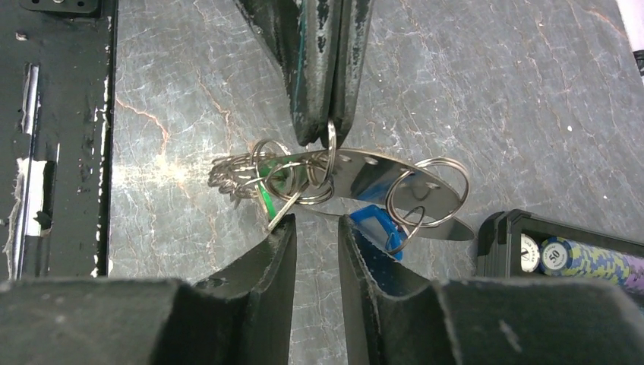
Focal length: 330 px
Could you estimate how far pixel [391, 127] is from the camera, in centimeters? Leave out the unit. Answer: 38.3
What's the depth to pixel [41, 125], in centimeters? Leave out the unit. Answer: 31.1
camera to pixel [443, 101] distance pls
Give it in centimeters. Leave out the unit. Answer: 40.4
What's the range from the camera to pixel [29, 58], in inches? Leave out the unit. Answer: 12.6
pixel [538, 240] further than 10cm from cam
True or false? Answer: true
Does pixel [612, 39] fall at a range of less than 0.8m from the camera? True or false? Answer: true
